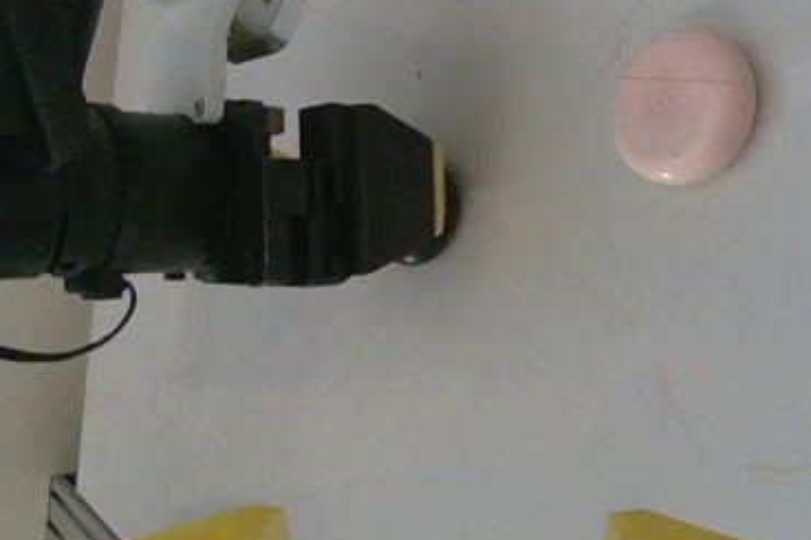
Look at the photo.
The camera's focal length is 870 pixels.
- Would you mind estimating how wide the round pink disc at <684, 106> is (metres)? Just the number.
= 0.05
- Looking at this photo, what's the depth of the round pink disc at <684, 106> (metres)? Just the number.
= 0.27
